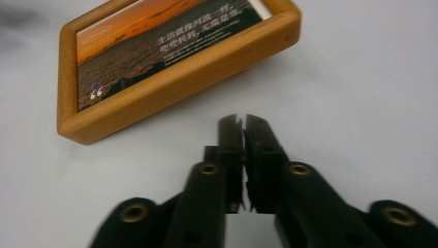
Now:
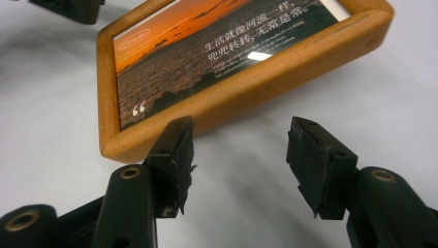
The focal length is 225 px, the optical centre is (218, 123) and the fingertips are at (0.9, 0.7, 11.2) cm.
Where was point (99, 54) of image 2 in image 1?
[61, 46]
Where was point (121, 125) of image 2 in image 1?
[79, 108]
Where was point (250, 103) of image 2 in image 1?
[194, 87]
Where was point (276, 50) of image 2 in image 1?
[214, 42]
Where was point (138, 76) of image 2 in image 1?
[98, 66]
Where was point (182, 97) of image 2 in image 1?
[135, 81]
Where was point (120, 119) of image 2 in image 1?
[78, 102]
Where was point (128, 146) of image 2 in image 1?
[83, 123]
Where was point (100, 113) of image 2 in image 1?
[59, 97]
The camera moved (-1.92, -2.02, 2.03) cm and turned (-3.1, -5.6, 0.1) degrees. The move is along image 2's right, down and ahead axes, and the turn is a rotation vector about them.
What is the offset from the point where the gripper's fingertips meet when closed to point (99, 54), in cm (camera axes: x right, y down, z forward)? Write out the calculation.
In image 1: (61, 46)
Lens distortion: small
With the camera's turn undone = (61, 46) rotated by (3.1, 5.6, -0.1) degrees = (89, 38)
Parallax in y = 38 - 54 = -16 px
Pixels from centre = 38 - 123 = -85 px
Depth = (focal length * move down - pixels from centre * move ahead) / parallax = (225 * (-2.02) - (-85) * 2.03) / (-16) = (-454.5 - (-172.55)) / (-16) = -281.95 / (-16) = 17.6 cm
Right of the camera = (x - centre x) * depth / focal length = (99 - 218) * 17.6 / 225 = -9.3 cm
Down from the camera = (y - centre y) * depth / focal length = (54 - 123) * 17.6 / 225 = -5.4 cm
From the fingertips = (right, down, depth) - fingertips = (-9.3, -5.4, 17.6) - (0.9, 0.7, 11.2) = (-10.2, -6.1, 6.4) cm
Between the fingers? no
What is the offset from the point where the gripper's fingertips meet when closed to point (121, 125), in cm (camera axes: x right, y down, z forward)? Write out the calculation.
In image 1: (79, 108)
Lens distortion: small
With the camera's turn undone = (79, 108) rotated by (3.1, 5.6, -0.1) degrees = (107, 97)
Parallax in y = 97 - 125 = -28 px
Pixels from centre = 97 - 123 = -26 px
Depth = (focal length * move down - pixels from centre * move ahead) / parallax = (225 * (-2.02) - (-26) * 2.03) / (-28) = (-454.5 - (-52.78)) / (-28) = -401.72 / (-28) = 14.3 cm
Right of the camera = (x - centre x) * depth / focal length = (121 - 218) * 14.3 / 225 = -6.2 cm
Down from the camera = (y - centre y) * depth / focal length = (125 - 123) * 14.3 / 225 = 0.1 cm
From the fingertips = (right, down, depth) - fingertips = (-6.2, 0.1, 14.3) - (0.9, 0.7, 11.2) = (-7.1, -0.6, 3.1) cm
Between the fingers? no
